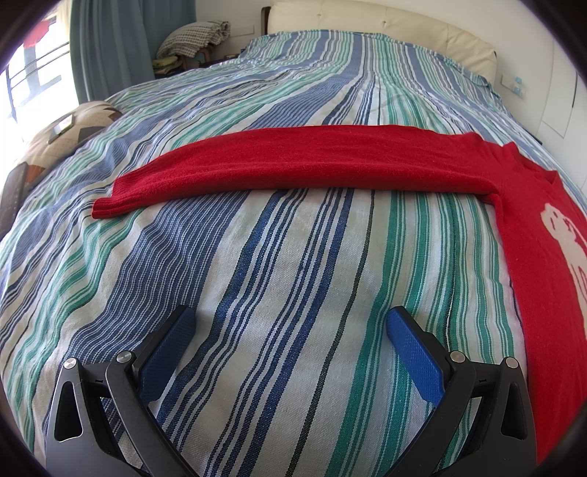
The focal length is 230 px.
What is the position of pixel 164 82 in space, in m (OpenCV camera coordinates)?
(-0.481, -0.613, 0.603)

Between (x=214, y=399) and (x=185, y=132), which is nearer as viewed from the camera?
(x=214, y=399)

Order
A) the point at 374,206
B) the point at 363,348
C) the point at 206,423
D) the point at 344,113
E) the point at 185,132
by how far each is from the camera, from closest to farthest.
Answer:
the point at 206,423 → the point at 363,348 → the point at 374,206 → the point at 185,132 → the point at 344,113

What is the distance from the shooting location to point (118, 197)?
134mm

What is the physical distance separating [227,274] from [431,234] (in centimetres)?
11.6

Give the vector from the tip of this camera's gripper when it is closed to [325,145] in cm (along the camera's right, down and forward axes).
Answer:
(2.7, -11.0, 3.1)

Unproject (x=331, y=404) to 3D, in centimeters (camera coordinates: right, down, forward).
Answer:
(1.5, 5.8, 6.6)

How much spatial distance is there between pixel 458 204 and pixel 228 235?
15.7 cm

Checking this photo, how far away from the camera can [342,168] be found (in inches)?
5.12

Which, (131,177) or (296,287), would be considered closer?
(296,287)

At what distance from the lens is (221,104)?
0.266 m

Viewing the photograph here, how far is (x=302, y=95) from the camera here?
0.972ft

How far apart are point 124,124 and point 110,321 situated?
35.9 centimetres

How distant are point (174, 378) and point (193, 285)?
4.3cm

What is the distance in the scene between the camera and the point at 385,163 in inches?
5.43

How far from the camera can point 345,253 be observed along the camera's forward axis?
4.28 inches

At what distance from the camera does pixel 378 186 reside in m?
0.132

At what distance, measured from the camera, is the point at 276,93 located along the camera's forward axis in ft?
0.992

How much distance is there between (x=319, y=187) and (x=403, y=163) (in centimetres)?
6.7

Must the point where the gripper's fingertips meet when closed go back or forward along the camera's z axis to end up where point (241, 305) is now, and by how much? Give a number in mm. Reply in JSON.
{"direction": "back", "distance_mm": 38}

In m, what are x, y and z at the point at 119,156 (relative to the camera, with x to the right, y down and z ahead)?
(-0.207, -0.106, 0.202)

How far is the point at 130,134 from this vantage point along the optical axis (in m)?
0.233

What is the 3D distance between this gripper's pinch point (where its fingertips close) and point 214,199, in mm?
77

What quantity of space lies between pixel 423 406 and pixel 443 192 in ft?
0.458

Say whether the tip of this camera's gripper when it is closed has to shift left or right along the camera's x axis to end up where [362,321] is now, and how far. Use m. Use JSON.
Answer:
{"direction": "right", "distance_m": 0.030}

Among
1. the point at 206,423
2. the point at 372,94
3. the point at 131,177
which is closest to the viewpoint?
the point at 206,423

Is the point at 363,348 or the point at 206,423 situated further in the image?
the point at 363,348
